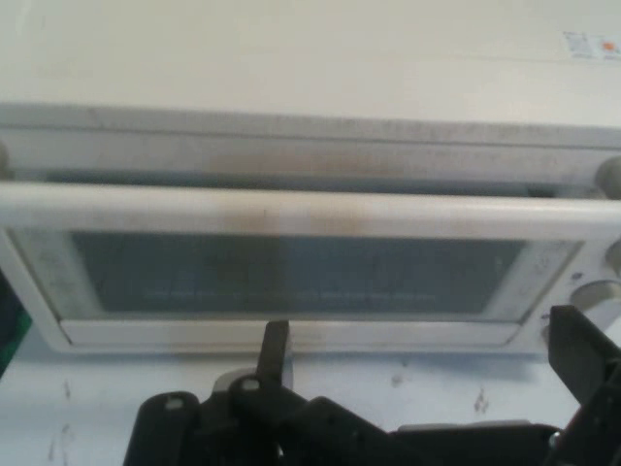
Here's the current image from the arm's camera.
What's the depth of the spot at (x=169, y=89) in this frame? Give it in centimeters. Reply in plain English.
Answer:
The spot at (x=169, y=89) is at a depth of 31.5 centimeters.
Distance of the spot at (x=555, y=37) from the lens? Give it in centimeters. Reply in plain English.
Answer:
From the viewpoint of this photo, the spot at (x=555, y=37) is 37.2 centimeters away.
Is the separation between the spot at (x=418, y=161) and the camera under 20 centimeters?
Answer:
no
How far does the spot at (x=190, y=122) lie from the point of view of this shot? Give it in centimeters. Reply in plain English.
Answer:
The depth of the spot at (x=190, y=122) is 31.3 centimeters.
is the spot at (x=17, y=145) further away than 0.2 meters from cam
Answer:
yes
